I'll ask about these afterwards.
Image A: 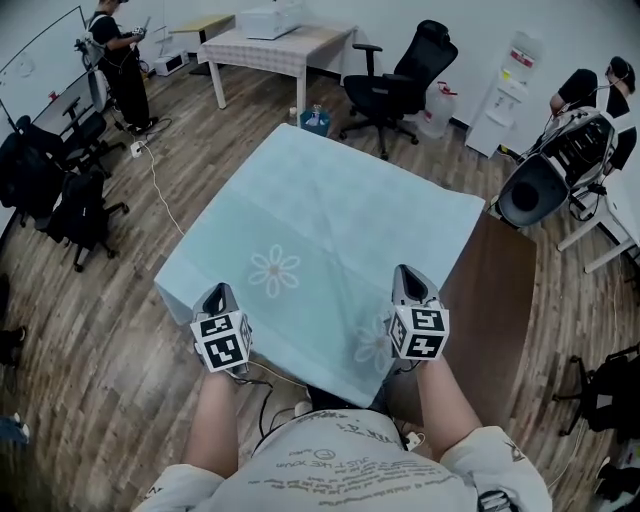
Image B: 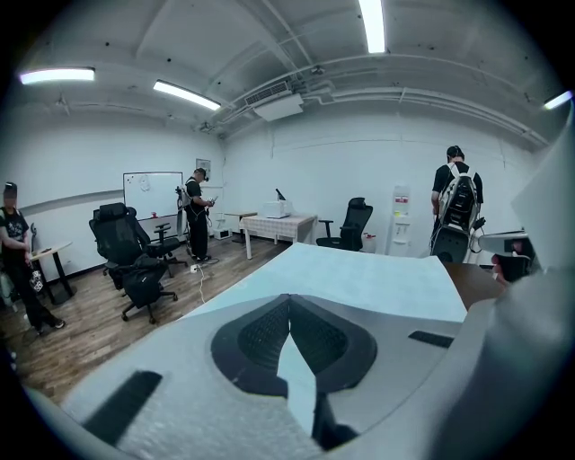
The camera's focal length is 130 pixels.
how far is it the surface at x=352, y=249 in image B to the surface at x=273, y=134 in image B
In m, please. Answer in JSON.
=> {"result_m": 2.98}
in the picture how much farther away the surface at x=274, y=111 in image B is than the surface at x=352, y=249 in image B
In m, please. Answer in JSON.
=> {"result_m": 0.60}
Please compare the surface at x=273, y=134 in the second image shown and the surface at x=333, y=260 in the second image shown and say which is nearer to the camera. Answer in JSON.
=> {"result": "surface at x=333, y=260 in the second image shown"}
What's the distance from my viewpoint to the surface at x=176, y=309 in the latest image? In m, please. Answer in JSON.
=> {"result_m": 1.06}
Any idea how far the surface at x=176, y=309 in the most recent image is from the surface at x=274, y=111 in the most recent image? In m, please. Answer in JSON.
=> {"result_m": 3.49}
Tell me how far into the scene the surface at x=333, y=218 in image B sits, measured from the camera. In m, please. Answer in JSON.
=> {"result_m": 2.55}
